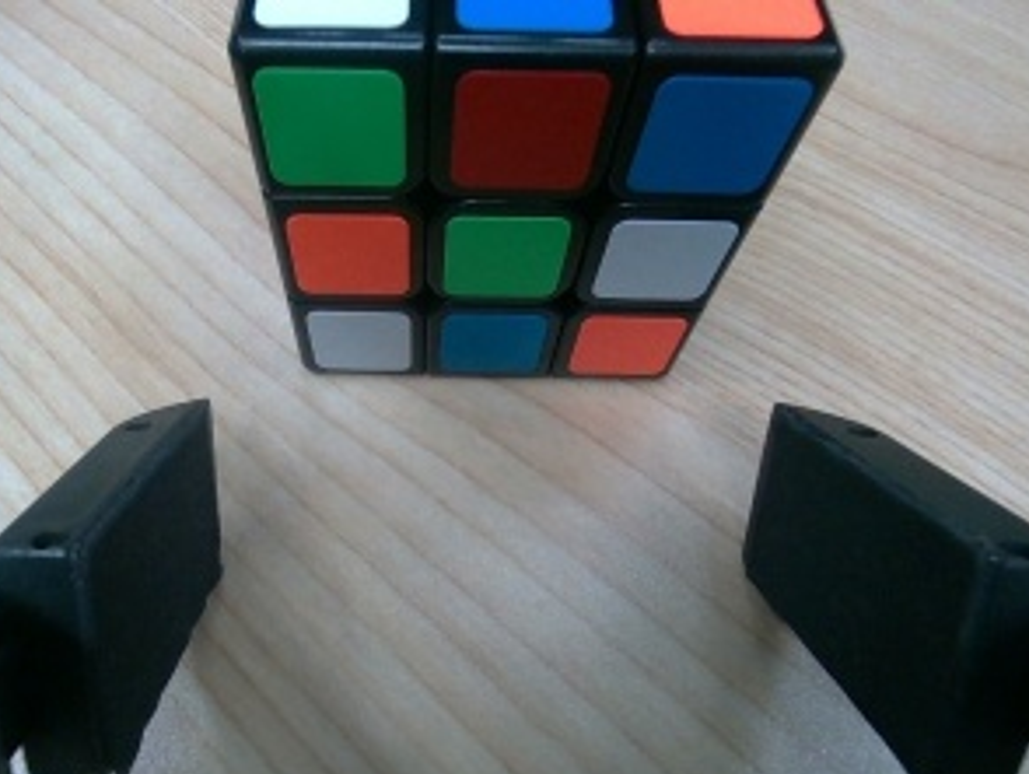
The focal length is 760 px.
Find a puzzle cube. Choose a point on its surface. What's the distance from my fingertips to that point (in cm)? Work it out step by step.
Where the fingertips would meet: pixel (468, 464), depth: about 11.2 cm
Puzzle cube: pixel (526, 180), depth: about 7.3 cm
Ahead = object depth - fingertip depth = 7.3 - 11.2 = -3.9 cm
Right of the fingertips: about 0.2 cm
Down from the fingertips: about -2.9 cm
Distance = sqrt(ahead^2 + right^2 + down^2) = sqrt((-3.9)^2 + 0.2^2 + (-2.9)^2) = 4.9 cm
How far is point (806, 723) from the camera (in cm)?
9.3
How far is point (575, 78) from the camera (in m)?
0.063
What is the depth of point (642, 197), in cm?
7.4
